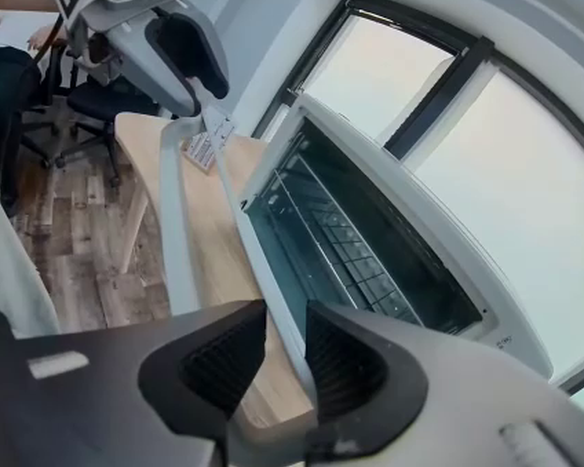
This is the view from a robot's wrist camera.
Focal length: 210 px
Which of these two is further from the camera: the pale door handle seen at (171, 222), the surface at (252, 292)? surface at (252, 292)
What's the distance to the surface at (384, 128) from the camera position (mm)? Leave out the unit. 993
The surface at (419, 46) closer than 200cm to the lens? Yes
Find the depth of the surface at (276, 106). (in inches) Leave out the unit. 51.0
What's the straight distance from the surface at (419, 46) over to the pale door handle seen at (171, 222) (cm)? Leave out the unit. 139.3
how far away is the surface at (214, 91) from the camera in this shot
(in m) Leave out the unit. 0.166
